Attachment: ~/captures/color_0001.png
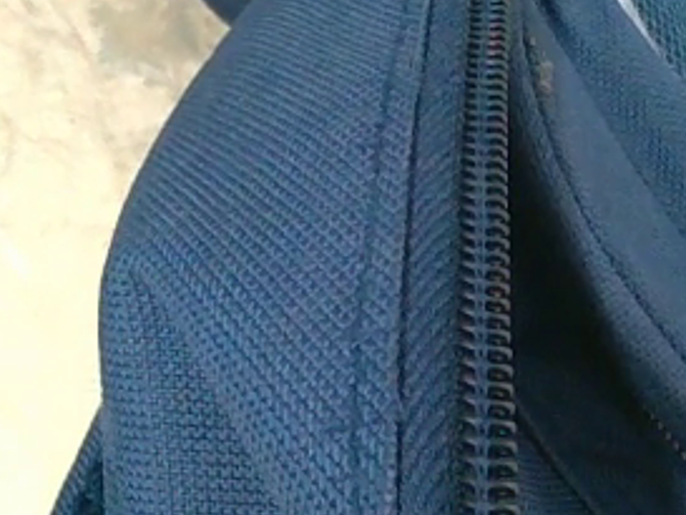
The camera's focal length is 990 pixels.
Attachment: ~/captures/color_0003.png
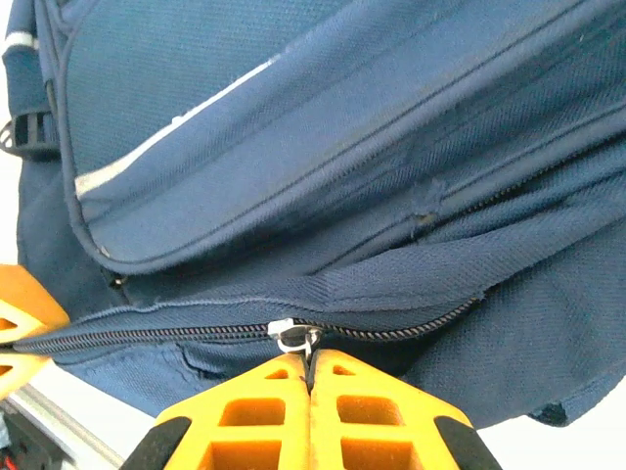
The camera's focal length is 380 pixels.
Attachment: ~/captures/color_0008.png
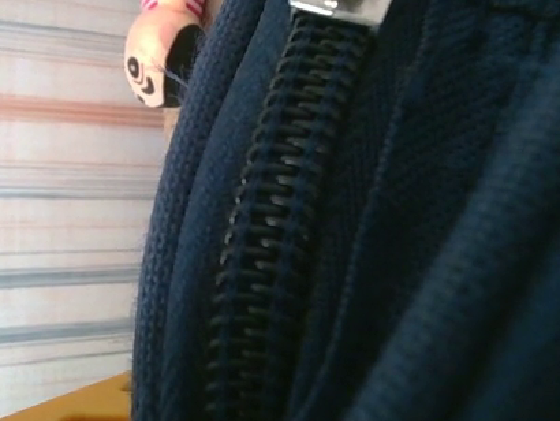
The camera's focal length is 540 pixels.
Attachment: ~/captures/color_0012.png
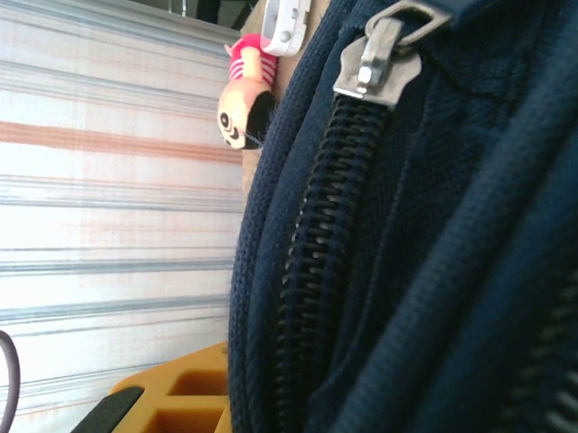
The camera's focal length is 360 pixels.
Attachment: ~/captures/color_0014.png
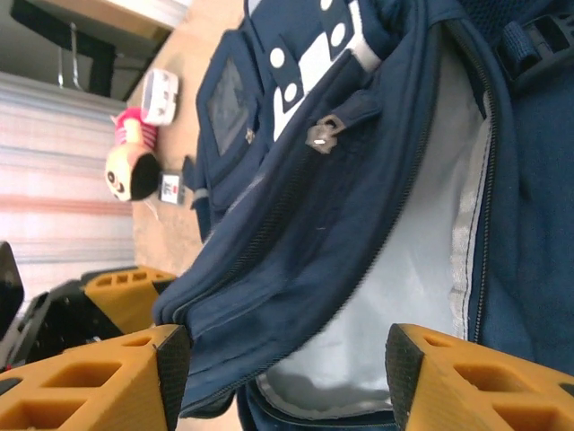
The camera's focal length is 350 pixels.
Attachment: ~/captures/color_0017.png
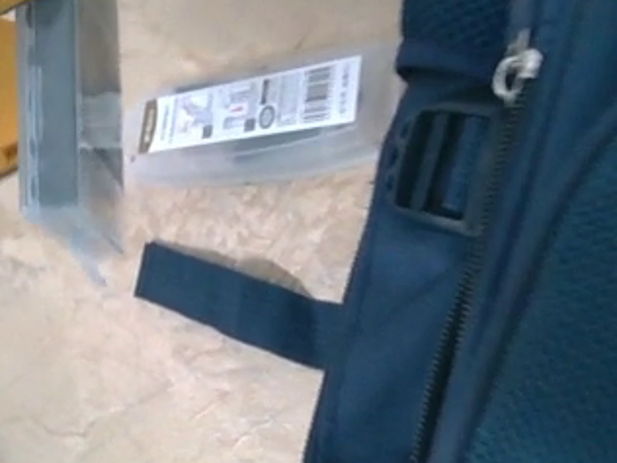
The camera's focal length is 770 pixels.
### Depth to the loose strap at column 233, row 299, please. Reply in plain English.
Looking through the camera, the loose strap at column 233, row 299 is about 0.292m away.

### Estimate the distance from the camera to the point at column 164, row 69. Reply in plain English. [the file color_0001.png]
Seen from the camera, the point at column 164, row 69 lies at a depth of 0.322m.

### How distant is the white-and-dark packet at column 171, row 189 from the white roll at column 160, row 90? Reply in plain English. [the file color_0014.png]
Measured in 3D, the distance from the white roll at column 160, row 90 to the white-and-dark packet at column 171, row 189 is 0.159m.

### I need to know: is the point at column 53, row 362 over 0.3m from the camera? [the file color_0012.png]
Yes

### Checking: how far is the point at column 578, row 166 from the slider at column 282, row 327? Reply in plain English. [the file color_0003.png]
A straight line from the point at column 578, row 166 to the slider at column 282, row 327 would be 0.079m long.

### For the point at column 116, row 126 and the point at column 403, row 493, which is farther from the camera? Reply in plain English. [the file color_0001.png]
Between the point at column 116, row 126 and the point at column 403, row 493, the one lying at greater depth is the point at column 116, row 126.

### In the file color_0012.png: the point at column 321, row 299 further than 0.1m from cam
No

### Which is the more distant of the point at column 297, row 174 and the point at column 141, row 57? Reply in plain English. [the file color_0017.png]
Comparing the point at column 141, row 57 and the point at column 297, row 174, the more distant object is the point at column 141, row 57.

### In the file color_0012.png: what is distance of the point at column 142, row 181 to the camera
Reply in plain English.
From where the picture was taken, the point at column 142, row 181 is about 0.649m away.

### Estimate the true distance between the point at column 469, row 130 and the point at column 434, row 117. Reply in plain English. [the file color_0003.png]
Measured point to point, the point at column 469, row 130 and the point at column 434, row 117 are 0.010m apart.

